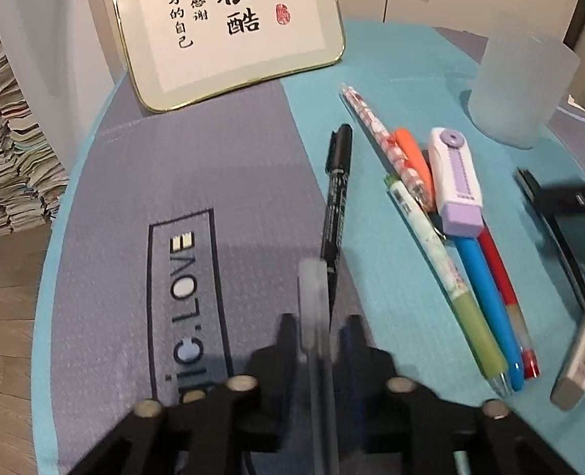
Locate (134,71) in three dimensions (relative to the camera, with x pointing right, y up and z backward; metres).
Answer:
(-0.129, 0.132, -0.201)

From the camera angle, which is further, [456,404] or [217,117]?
[217,117]

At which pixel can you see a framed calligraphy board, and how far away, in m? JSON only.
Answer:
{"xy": [222, 0], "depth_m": 0.199}

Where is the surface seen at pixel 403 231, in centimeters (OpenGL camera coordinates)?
(5.9, 0.4, -15.9)

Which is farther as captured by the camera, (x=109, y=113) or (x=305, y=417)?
(x=109, y=113)

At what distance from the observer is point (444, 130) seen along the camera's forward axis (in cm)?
16.6

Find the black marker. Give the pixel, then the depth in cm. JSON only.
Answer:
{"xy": [337, 188], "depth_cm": 16.8}

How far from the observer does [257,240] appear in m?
0.159

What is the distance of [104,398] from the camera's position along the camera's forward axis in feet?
0.368

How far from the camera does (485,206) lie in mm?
168

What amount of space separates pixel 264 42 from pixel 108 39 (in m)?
0.428

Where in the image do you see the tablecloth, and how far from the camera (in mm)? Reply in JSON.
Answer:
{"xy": [222, 158], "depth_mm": 194}

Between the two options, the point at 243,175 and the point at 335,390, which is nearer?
the point at 335,390

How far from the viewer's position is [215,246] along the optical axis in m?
0.158

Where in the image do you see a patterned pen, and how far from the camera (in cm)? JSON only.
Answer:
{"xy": [383, 142], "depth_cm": 18.1}

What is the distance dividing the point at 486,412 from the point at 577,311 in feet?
0.436

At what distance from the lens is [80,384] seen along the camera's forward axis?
0.377 feet

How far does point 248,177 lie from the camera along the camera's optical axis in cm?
18.4

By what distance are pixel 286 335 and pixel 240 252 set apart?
6.2 cm

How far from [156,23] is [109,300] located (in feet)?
0.683

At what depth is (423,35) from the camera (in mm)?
334

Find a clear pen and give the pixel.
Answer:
[316,321]

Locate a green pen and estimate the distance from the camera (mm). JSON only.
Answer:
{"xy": [447, 285], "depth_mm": 133}
